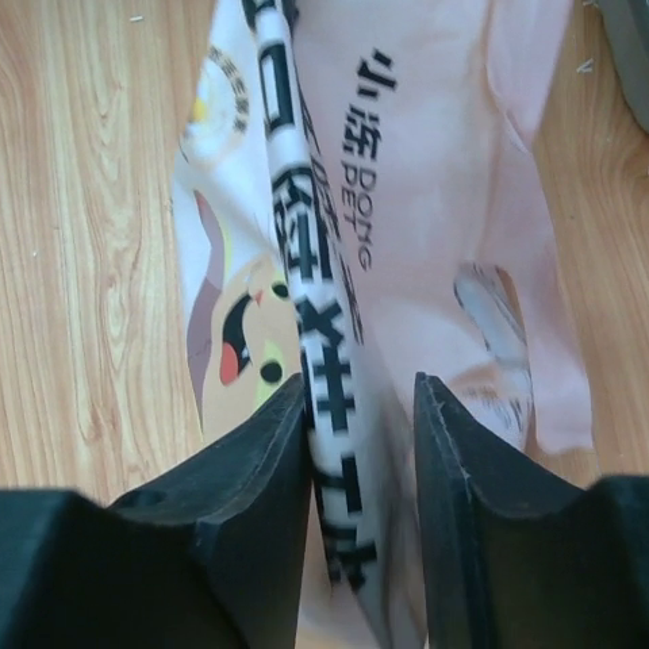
Input: How far ahead of the fingertips, in the direction they point, is the bag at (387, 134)?
1: 7.2 centimeters
2: 28.2 centimeters
3: 14.3 centimeters
4: 55.9 centimeters
Output: 1
Input: Sideways distance, fingertips to the bag? Give it in centimeters.
Output: Right: 1.3 centimeters.
